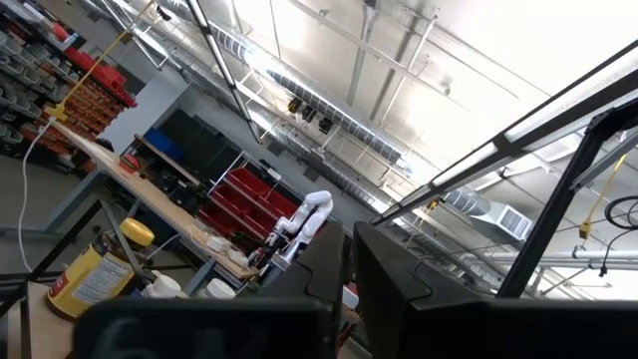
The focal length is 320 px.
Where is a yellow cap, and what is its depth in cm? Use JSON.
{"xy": [136, 230], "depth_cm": 45.8}
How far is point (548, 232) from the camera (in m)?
0.803
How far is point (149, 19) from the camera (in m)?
4.688
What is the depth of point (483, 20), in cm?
229.8
